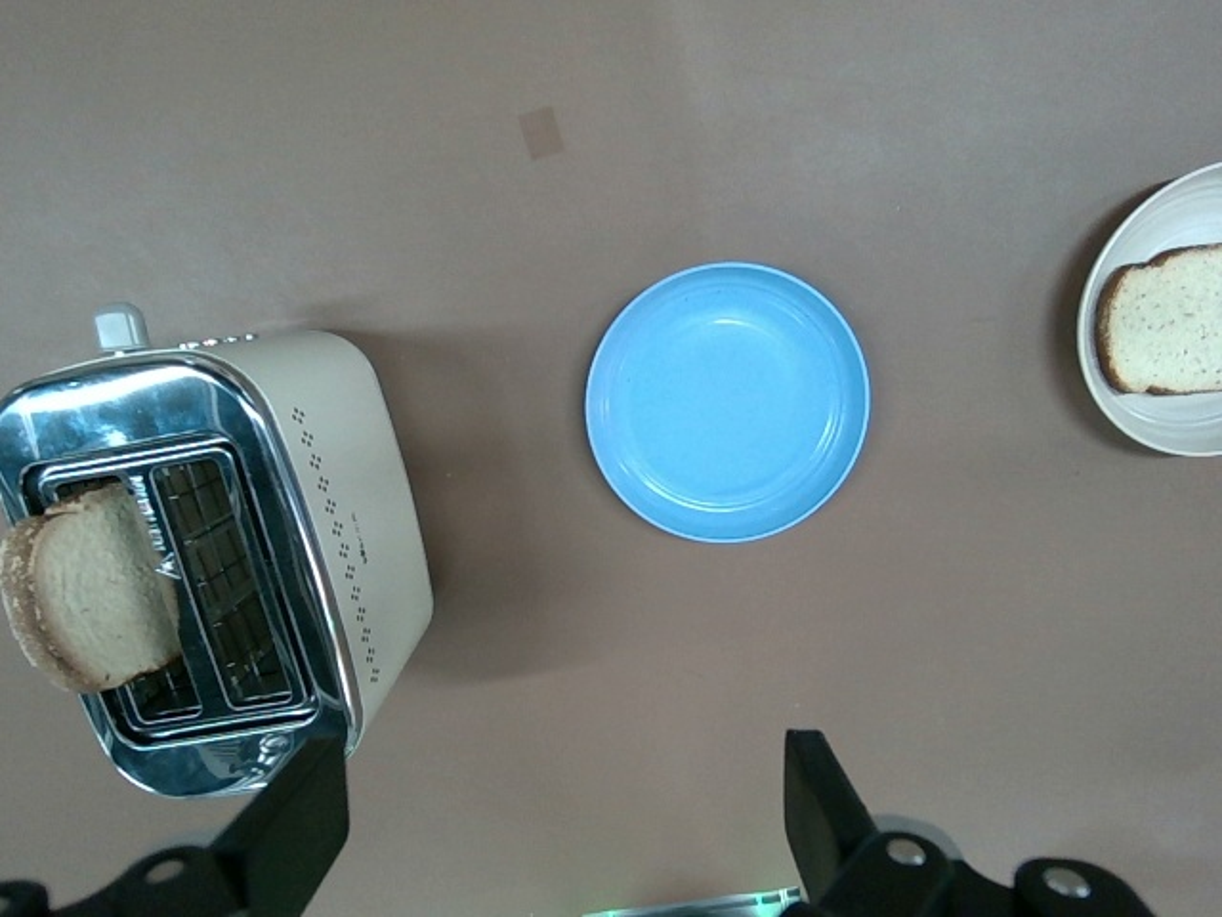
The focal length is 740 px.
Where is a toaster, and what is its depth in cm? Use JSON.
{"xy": [252, 444], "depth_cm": 36.9}
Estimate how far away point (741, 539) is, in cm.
54.9
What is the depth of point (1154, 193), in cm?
48.6
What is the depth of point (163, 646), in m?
0.40
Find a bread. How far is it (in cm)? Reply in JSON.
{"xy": [90, 606], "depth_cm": 36.8}
